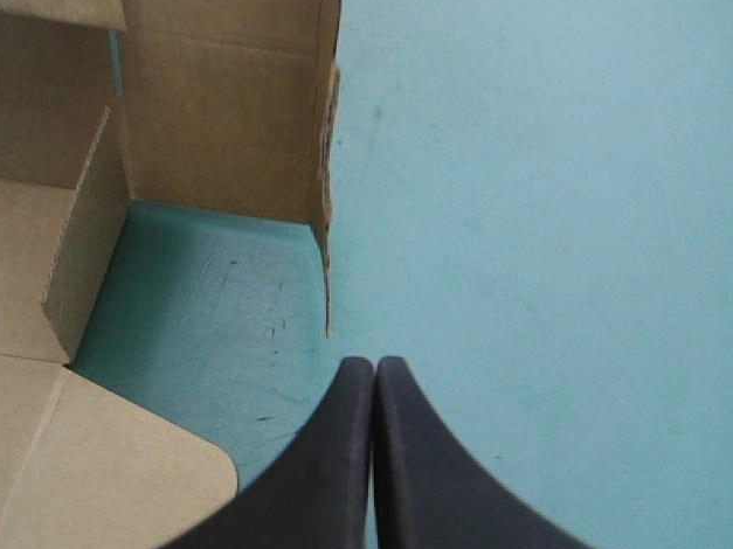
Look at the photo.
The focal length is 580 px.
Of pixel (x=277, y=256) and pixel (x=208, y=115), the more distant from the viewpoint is pixel (x=277, y=256).
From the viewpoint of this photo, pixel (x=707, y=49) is 44.3 cm away.
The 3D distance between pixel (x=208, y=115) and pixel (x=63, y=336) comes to 12.5 cm.
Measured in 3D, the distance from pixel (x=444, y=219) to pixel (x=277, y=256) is 10.4 cm.
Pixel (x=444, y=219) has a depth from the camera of 35.3 cm.
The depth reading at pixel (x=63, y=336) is 27.4 cm.
